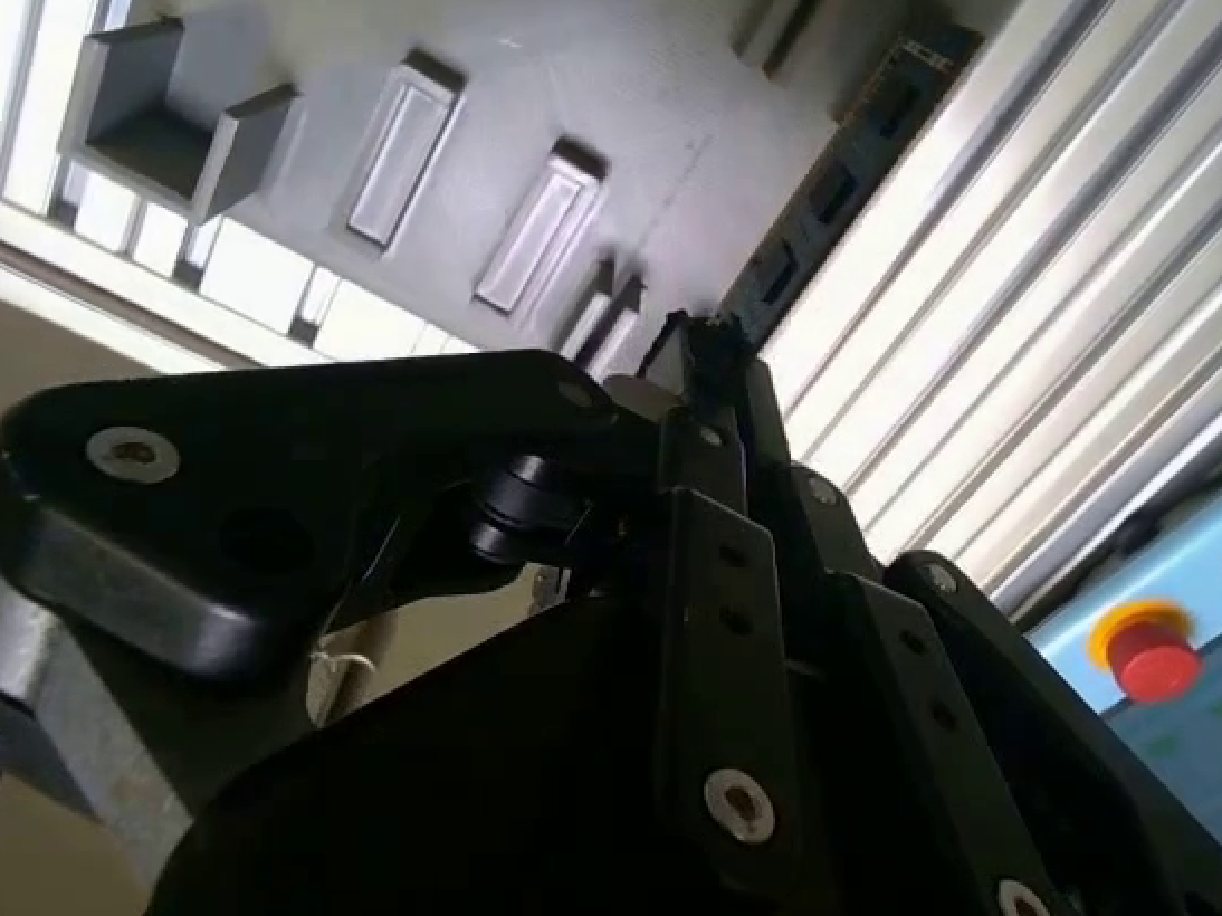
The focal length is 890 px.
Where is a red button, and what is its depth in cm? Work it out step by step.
Location: (1149, 655)
Edge pixels: (1135, 624), (1172, 698)
Size in the image = √((1172 − 1135)² + (698 − 624)²) = 83 px
Actual size ≈ 2.9 cm
Distance = focal length × actual size / size in the image = 890 × 2.9 / 83 = 31.1 cm
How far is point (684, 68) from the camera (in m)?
0.251
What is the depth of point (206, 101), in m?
0.255
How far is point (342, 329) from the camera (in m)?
0.299
